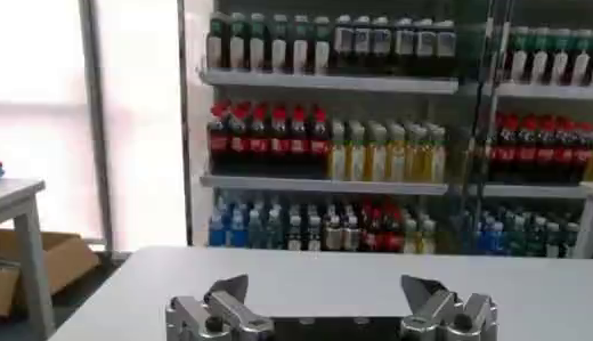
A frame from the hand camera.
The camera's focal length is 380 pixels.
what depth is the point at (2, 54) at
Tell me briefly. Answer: 1.86 metres or so.
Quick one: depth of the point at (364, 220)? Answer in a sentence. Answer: I'd say 1.41 metres.
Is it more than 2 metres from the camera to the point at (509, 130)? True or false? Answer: False
